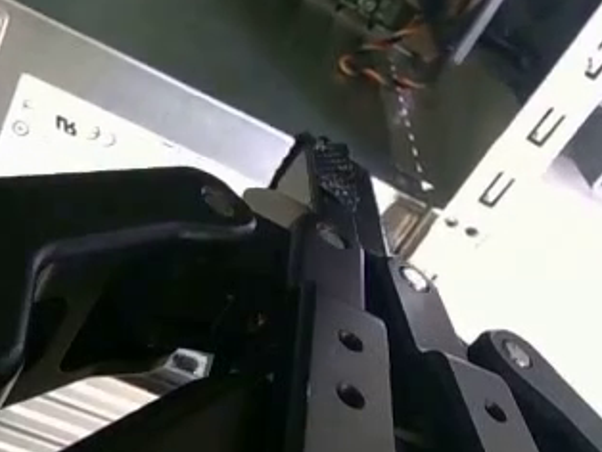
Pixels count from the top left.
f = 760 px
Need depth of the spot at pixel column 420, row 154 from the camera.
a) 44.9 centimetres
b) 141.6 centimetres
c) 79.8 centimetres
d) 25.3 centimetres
d
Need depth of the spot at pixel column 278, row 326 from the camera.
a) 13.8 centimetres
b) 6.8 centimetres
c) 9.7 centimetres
c
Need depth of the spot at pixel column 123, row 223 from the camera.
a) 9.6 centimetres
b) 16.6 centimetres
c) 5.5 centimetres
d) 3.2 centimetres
a
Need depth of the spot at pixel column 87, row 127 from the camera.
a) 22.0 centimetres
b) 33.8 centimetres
a
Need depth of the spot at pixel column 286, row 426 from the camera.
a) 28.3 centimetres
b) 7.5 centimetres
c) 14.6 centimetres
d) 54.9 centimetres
b
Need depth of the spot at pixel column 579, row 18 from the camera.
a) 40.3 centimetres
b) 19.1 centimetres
b
